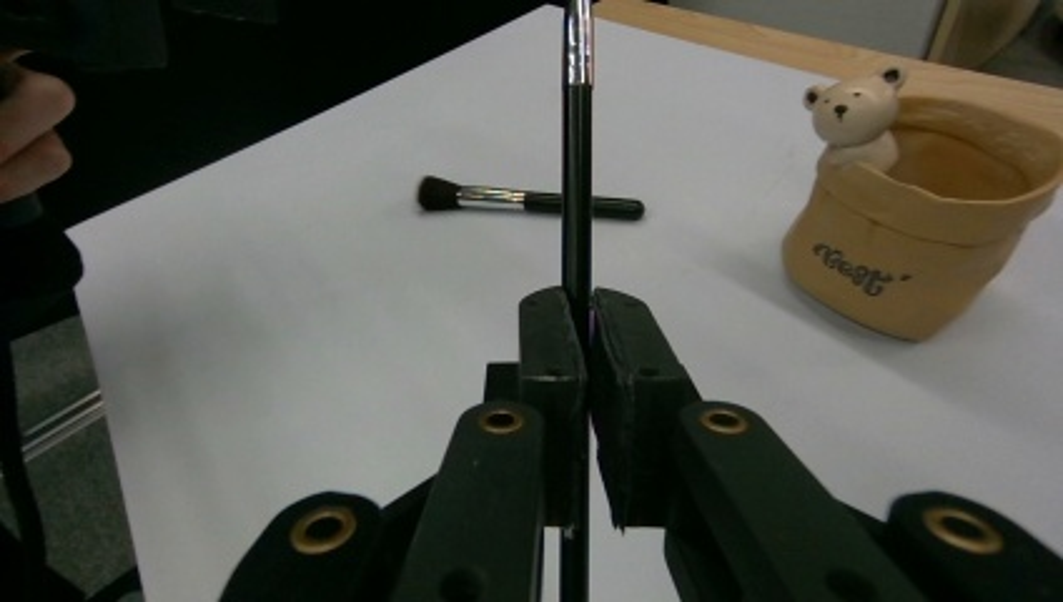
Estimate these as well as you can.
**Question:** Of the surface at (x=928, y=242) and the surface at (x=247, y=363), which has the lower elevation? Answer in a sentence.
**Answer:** The surface at (x=247, y=363) is lower.

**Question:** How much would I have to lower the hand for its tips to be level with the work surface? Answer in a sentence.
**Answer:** The drop is 4.8 inches.

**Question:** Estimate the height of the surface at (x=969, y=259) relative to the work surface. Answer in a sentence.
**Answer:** Its height is 2.0 inches.

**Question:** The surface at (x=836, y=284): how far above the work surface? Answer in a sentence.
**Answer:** Its height is 0.9 inches.

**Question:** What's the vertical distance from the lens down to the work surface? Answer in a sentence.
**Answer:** It's 8.2 inches up.

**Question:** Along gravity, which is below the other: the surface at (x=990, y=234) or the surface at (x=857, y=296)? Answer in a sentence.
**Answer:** It's the surface at (x=857, y=296).

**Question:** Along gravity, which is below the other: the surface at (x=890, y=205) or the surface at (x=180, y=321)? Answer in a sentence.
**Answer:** It's the surface at (x=180, y=321).

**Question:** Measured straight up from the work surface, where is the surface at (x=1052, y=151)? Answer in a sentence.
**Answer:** It's 2.9 inches up.

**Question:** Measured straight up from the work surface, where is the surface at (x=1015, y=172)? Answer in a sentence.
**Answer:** Its height is 2.4 inches.

